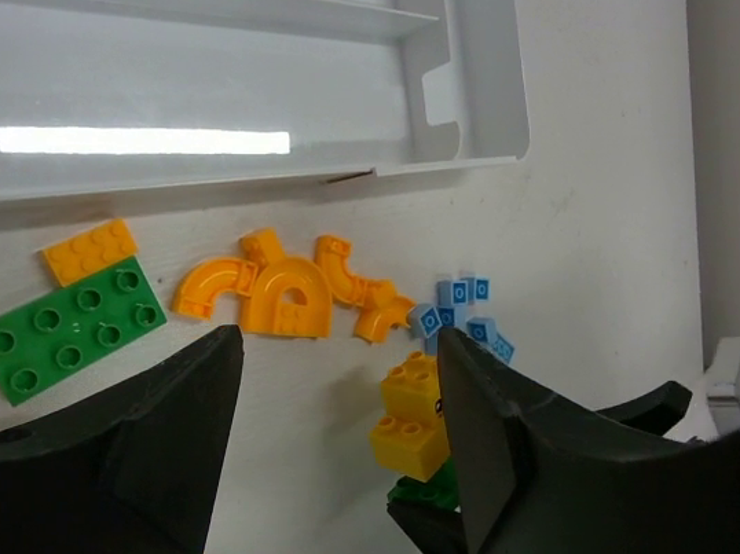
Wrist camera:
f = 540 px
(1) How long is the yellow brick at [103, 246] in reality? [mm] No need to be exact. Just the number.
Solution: 31
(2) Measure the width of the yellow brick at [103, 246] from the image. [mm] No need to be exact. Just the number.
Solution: 15
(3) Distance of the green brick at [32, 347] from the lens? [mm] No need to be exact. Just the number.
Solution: 194
